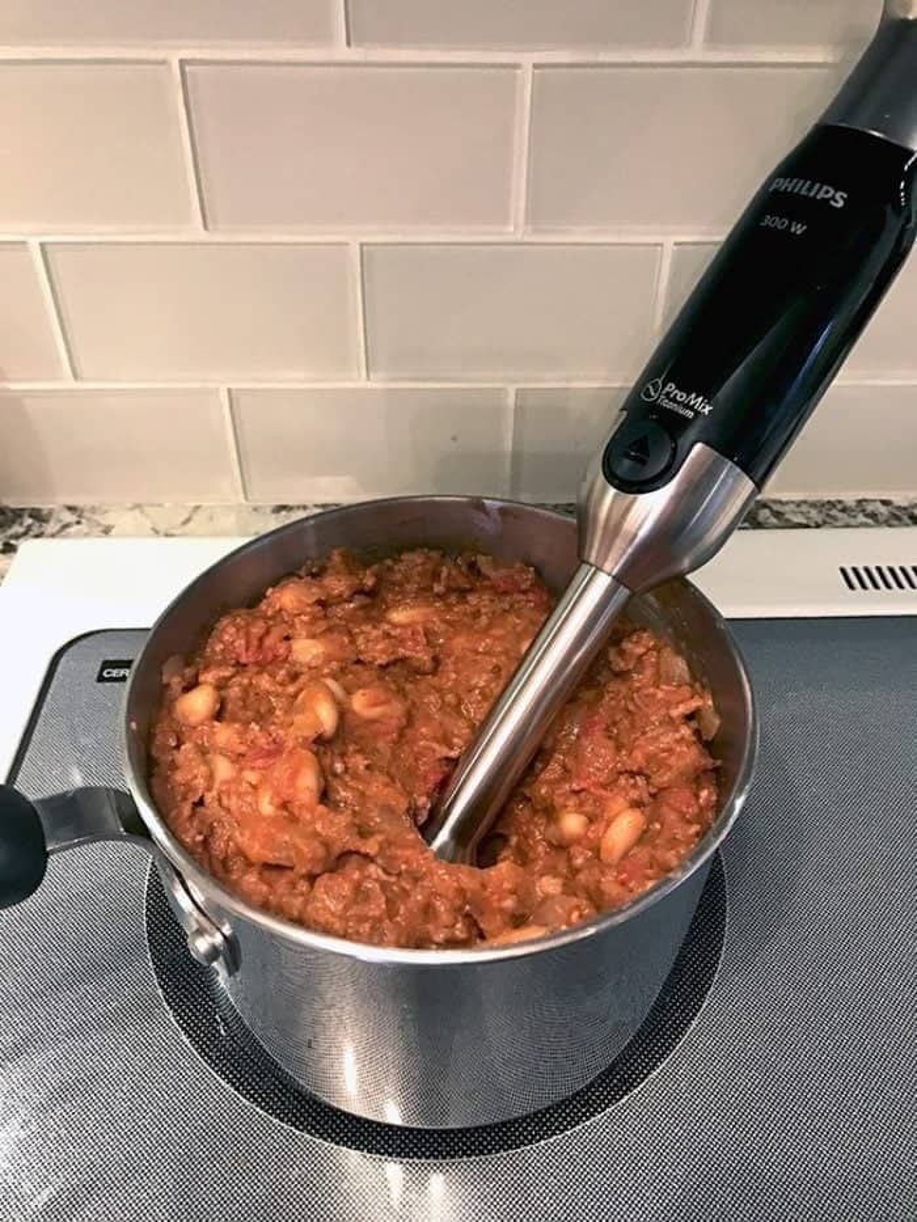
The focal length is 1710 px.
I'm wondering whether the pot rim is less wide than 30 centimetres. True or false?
true
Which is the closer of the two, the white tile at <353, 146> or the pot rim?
Pretty sure it's the pot rim.
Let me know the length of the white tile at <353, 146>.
That's around 13.0 centimetres.
